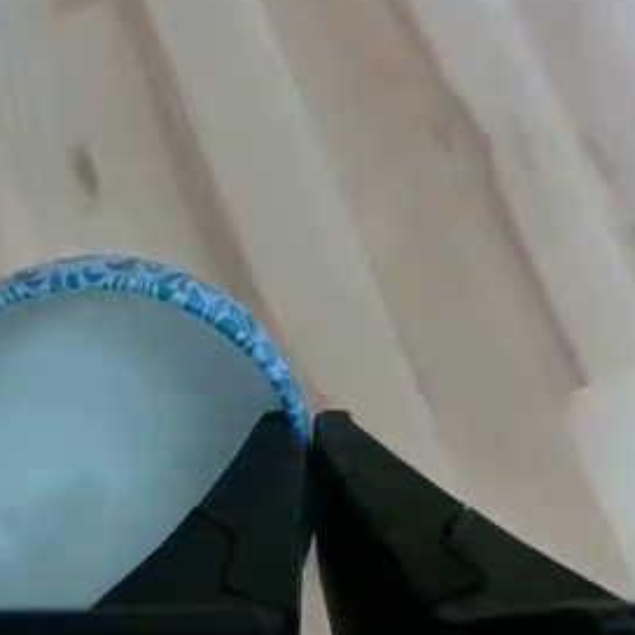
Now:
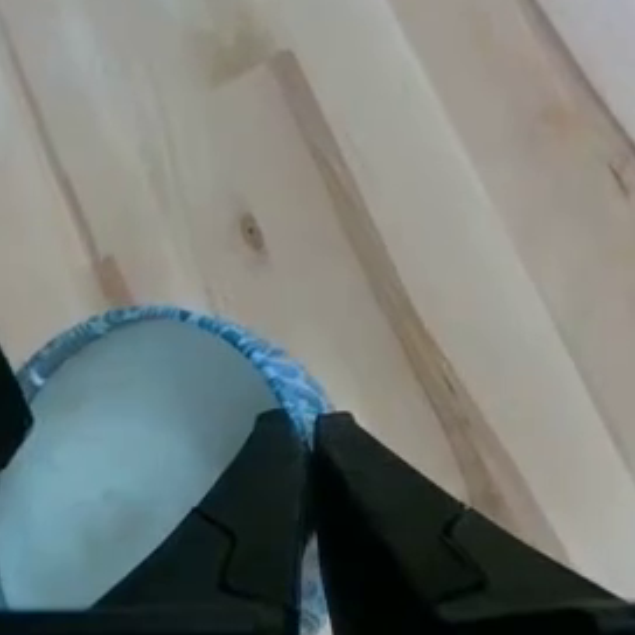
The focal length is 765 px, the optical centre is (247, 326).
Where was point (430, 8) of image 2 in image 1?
out of view
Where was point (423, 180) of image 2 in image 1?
[258, 127]
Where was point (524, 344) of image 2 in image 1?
[343, 293]
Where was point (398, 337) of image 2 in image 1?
[224, 282]
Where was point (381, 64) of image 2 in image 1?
[225, 6]
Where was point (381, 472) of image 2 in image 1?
on the gripper
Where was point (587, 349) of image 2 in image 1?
[402, 300]
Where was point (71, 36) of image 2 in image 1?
out of view
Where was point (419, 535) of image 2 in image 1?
on the gripper
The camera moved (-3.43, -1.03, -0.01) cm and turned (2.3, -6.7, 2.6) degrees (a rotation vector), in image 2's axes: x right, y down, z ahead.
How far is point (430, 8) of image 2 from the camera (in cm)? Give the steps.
In image 1: out of view, so can't triangulate
Depth ≈ 31.3 cm
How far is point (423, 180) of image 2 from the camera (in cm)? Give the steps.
In image 1: (258, 127)
Lens distortion: small
Without the rotation = (258, 127) rotated by (-2.3, 6.7, -2.6) degrees = (339, 156)
Shift in x = 339 − 423 = -84 px
Pixels from centre = 339 − 247 = 92 px
Depth = (focal length × move right − pixels from centre × move ahead) ÷ shift = (765 × (-3.43) − 92 × (-0.01)) ÷ (-84) = (-2623.95 − (-0.92)) ÷ (-84) = -2623.03 ÷ (-84) = 31.2 cm
